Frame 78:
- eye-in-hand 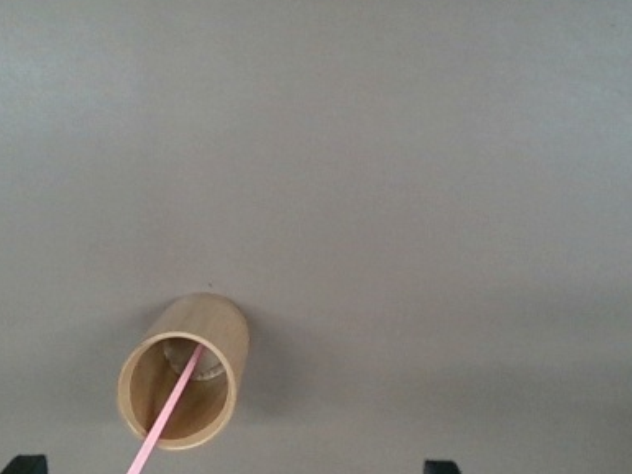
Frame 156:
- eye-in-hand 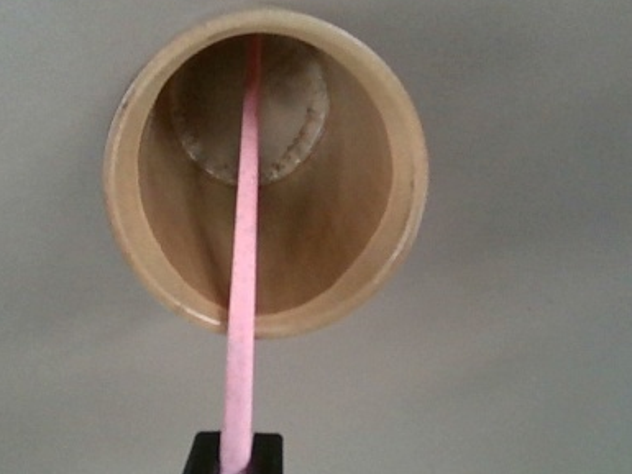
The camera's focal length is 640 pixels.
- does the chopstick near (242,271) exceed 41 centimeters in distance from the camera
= Nope
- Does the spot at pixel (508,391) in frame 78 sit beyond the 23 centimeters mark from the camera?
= Yep
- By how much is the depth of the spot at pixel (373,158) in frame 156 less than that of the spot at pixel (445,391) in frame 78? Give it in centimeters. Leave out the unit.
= 36.3
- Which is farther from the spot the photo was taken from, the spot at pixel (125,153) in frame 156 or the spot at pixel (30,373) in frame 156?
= spot at pixel (30,373) in frame 156
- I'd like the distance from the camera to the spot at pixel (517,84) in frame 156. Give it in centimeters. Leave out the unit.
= 27.6
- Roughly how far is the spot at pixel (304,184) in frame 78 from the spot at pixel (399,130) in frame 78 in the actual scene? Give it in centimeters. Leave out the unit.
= 8.8
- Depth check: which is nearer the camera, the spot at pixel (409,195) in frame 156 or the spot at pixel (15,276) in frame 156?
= spot at pixel (409,195) in frame 156
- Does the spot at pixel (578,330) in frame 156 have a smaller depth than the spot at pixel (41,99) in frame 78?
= Yep
